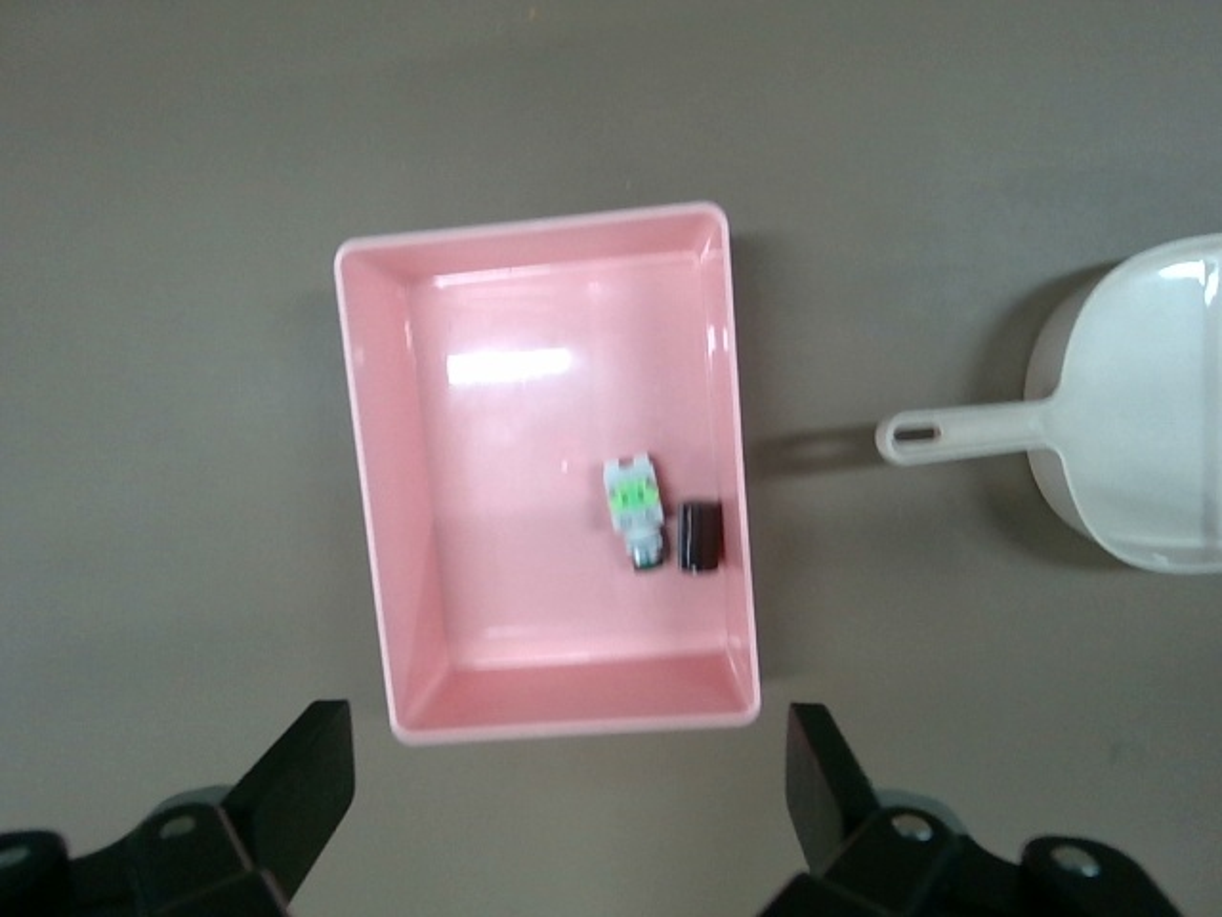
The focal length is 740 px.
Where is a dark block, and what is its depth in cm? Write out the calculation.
Position in the image: (699, 533)
Endpoints: (700, 501), (700, 572)
Apparent size = 572 - 501 = 71 px
Real size ≈ 5.1 cm
Distance = focal length × real size / apparent size = 740 × 5.1 / 71 = 53.2 cm
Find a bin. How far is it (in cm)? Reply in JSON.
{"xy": [518, 574], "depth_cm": 57.1}
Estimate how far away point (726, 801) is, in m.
0.58
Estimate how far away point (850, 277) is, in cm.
53.7
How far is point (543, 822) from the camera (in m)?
0.59
